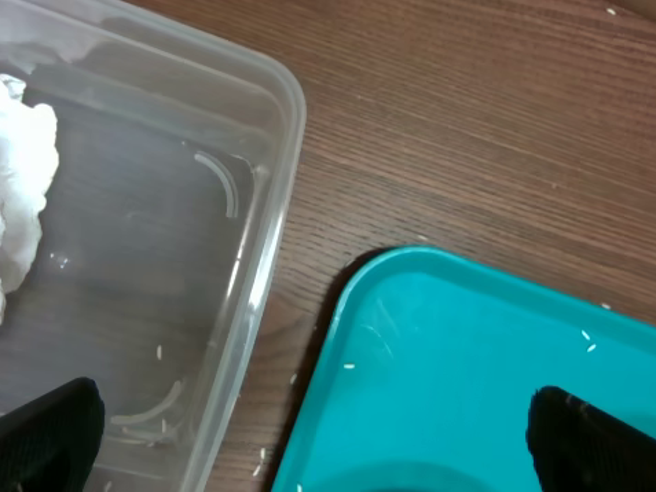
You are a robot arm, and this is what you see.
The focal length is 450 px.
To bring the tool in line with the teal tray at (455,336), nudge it right.
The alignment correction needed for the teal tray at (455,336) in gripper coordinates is 81 millimeters to the right and 90 millimeters down.
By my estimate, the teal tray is 262 millimeters from the camera.
